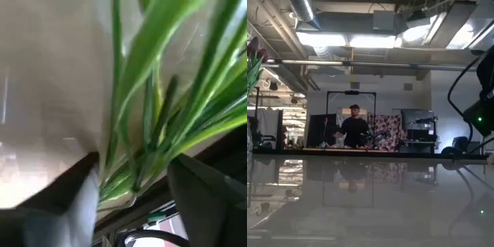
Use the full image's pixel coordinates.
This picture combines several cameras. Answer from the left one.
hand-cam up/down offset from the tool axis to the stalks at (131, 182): down 1 centimetre
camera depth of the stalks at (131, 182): 11 centimetres
